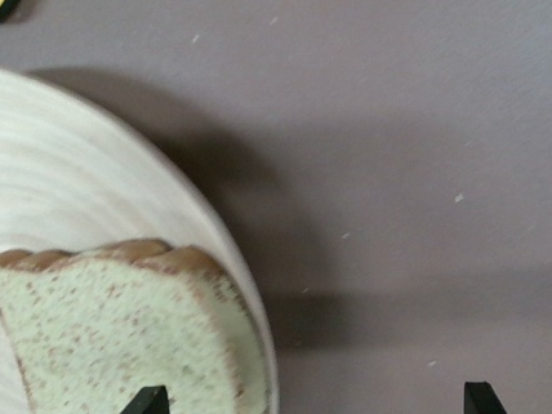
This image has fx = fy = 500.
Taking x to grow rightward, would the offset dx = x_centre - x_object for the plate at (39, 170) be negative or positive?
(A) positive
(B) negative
A

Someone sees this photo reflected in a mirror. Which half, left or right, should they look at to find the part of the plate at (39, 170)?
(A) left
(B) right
B

